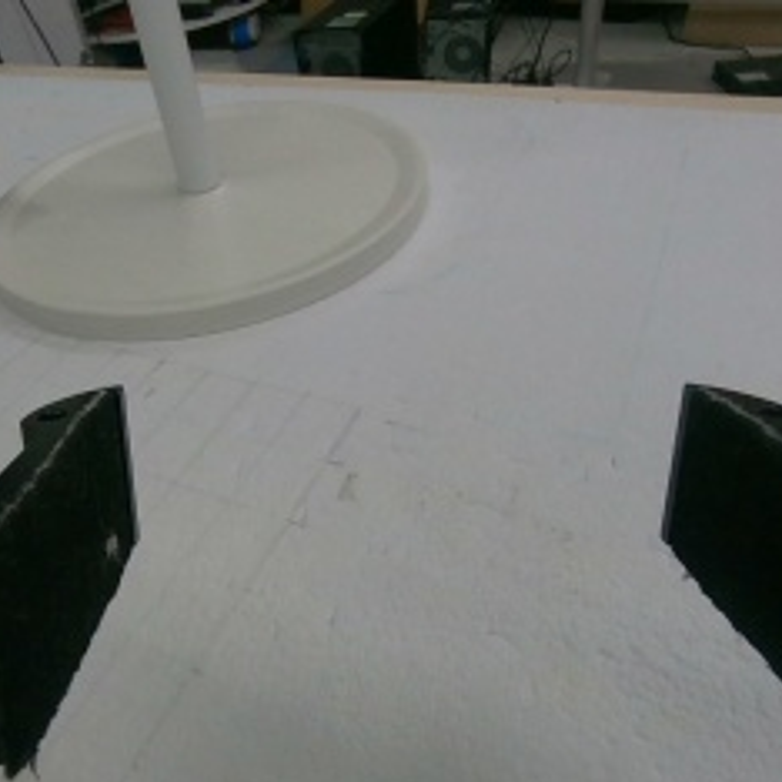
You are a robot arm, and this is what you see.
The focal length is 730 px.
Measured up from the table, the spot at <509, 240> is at 0.000 meters.
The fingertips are 0.076 meters off the table.
